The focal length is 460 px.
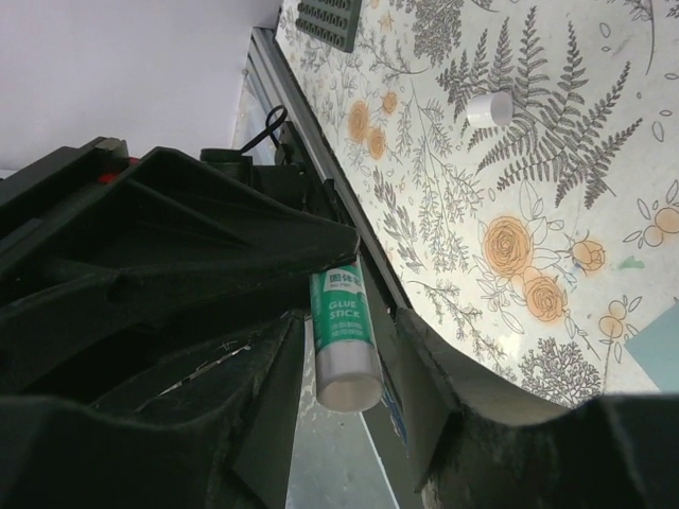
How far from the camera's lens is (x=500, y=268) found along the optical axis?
0.974 feet

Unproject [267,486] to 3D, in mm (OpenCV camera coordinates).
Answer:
(-14, 44, 87)

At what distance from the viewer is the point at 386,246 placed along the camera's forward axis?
0.417 meters

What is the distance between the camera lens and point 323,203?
0.507m

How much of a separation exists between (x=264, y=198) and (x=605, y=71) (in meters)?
0.184

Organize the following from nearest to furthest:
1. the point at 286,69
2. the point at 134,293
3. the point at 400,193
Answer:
1. the point at 134,293
2. the point at 400,193
3. the point at 286,69

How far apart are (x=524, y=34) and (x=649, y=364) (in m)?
0.193

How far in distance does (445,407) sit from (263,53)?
0.682 meters

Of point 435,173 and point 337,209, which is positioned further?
point 337,209

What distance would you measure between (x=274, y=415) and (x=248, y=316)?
75 millimetres

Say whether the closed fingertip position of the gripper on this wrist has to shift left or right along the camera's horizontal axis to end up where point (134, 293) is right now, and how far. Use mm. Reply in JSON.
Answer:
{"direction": "left", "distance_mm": 59}

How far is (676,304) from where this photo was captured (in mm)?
203

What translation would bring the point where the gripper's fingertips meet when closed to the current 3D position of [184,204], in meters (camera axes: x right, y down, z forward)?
(-0.060, -0.038, 0.019)

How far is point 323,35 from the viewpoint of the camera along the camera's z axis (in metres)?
0.474

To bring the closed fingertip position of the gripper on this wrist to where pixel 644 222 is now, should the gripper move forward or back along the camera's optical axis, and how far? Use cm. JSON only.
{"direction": "forward", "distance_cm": 6.4}

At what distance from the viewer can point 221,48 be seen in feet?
2.336

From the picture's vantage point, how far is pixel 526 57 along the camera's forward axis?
0.870ft

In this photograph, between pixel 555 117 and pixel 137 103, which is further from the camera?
pixel 137 103

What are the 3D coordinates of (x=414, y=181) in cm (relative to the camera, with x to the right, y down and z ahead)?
(6.1, -5.9, 37.3)

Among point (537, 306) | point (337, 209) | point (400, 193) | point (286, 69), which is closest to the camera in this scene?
point (537, 306)

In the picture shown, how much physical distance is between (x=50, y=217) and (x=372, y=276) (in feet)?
1.085

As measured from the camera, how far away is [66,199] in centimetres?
14.4

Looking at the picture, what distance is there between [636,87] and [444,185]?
0.146 metres

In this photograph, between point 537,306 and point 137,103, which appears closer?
point 537,306

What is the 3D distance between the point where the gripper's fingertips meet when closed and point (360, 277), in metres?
0.017

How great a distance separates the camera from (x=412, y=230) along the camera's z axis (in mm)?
380

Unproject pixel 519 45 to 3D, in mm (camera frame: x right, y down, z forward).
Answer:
(107, -125, 269)
